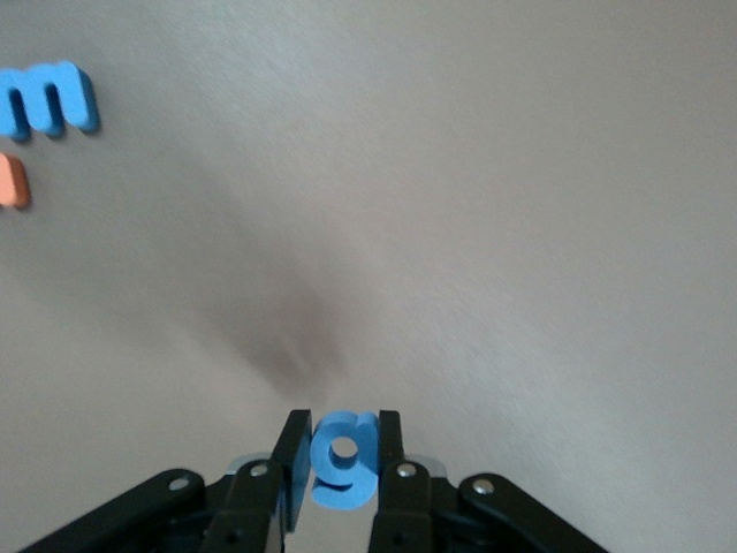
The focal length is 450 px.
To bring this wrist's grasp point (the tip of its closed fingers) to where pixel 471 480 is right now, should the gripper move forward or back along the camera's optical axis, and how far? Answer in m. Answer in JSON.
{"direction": "back", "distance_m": 0.051}

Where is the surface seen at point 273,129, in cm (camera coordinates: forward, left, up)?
(18.6, 4.1, 6.3)

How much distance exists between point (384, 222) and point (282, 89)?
0.07m

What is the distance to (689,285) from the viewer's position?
209mm

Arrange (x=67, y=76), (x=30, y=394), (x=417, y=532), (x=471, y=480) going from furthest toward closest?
(x=30, y=394) > (x=67, y=76) > (x=471, y=480) > (x=417, y=532)

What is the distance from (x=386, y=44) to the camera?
18.5 centimetres

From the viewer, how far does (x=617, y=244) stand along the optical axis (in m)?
0.20

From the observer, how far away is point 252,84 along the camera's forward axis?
183mm

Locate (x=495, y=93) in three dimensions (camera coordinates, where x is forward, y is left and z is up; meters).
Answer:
(0.191, -0.053, 0.081)

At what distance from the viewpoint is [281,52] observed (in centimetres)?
18.2

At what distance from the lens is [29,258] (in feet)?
0.61

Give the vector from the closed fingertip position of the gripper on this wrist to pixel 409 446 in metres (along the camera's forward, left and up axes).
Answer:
(0.045, -0.028, -0.015)

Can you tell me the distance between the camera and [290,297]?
19.6 centimetres

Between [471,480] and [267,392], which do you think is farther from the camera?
[267,392]

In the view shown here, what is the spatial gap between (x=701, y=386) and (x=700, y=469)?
0.04 meters

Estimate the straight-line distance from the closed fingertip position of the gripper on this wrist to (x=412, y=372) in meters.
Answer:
0.05

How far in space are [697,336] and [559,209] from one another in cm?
9.4

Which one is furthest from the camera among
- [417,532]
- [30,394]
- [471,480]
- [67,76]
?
[30,394]

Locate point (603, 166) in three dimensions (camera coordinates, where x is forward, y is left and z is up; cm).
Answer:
(19.8, -10.4, 5.1)

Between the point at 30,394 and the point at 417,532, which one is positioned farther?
the point at 30,394

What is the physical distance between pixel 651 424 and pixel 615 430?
0.060 ft

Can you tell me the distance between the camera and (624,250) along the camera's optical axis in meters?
0.20

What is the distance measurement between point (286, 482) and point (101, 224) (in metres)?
0.14

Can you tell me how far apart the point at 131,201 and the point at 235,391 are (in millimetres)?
93

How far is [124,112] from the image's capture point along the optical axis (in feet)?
0.59

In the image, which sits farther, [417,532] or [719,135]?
[719,135]

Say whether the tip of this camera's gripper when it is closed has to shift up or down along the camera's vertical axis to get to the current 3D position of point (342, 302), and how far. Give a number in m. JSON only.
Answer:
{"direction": "up", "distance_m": 0.053}
